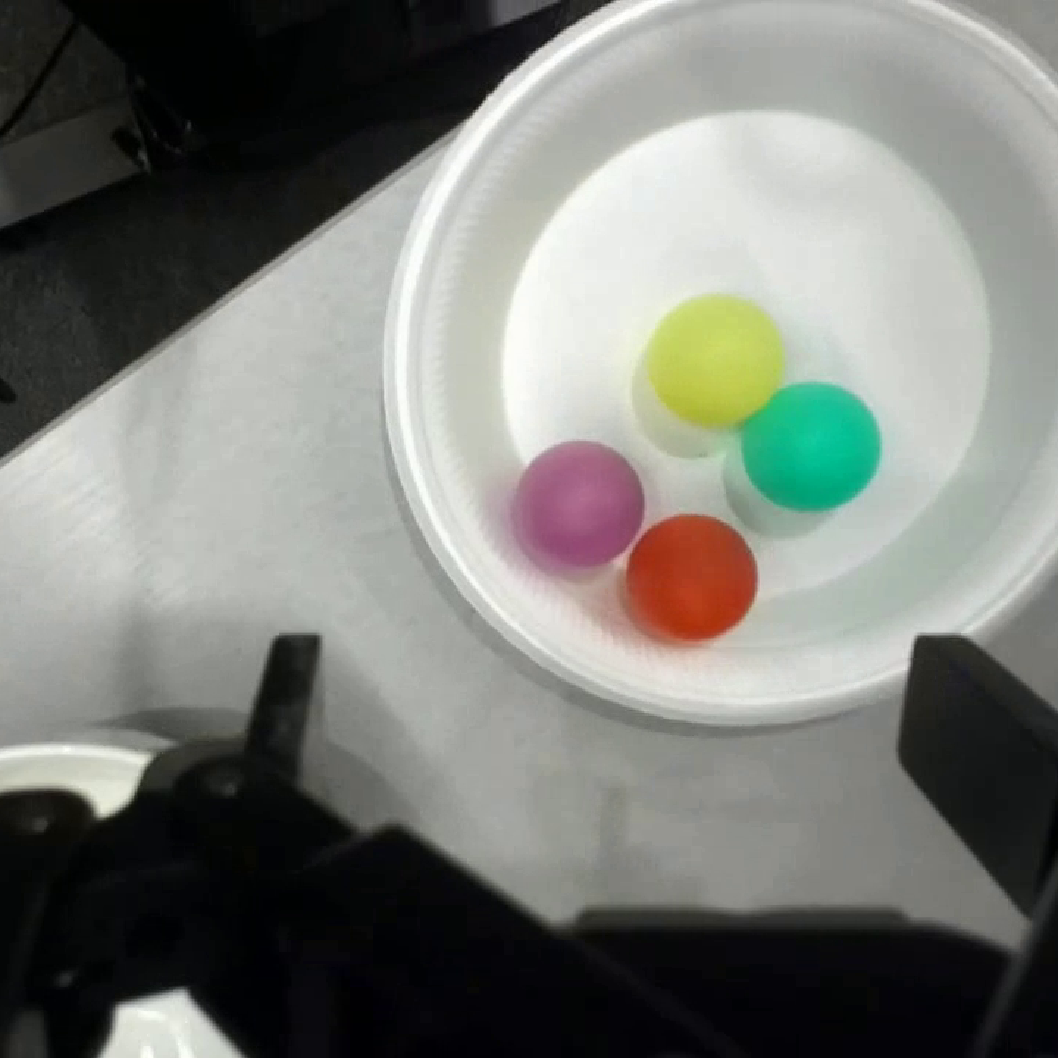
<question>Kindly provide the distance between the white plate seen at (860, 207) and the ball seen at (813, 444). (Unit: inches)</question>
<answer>around 3.2 in</answer>
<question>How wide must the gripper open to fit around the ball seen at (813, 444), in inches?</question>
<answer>around 1.5 in</answer>
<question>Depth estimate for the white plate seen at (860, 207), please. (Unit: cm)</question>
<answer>around 33.6 cm</answer>
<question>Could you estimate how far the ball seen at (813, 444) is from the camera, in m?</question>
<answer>around 0.316 m</answer>
